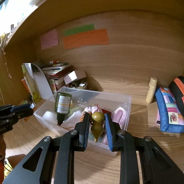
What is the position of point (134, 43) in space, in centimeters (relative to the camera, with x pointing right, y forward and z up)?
(14.5, 24.7, 16.9)

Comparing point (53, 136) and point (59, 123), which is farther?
point (53, 136)

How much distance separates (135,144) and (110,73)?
0.316 meters

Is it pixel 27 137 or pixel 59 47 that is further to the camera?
pixel 59 47

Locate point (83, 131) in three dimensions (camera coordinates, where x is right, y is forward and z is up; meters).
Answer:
(-0.008, 0.078, -0.038)

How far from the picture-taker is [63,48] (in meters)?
0.365

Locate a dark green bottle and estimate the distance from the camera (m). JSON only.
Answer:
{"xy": [62, 105], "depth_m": 0.200}

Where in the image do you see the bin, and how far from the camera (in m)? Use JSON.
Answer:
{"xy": [128, 110], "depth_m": 0.193}

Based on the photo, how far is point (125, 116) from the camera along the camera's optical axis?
0.188 meters

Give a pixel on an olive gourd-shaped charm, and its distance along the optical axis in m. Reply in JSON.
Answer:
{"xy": [97, 124], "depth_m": 0.109}

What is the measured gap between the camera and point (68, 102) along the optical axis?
0.207 meters

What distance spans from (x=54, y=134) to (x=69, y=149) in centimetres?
23.5

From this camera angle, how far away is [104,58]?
32.6cm

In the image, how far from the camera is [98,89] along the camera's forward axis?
1.362 feet

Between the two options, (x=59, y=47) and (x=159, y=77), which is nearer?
(x=159, y=77)

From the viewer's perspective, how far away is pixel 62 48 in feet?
1.211

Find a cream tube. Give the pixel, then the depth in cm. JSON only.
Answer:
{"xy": [151, 89], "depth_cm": 25.6}

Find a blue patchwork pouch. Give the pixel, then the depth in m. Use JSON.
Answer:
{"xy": [170, 112], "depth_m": 0.163}

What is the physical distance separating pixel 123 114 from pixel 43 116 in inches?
8.94

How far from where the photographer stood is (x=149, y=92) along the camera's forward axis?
0.887ft

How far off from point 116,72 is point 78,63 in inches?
6.81

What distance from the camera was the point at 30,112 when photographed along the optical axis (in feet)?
0.509
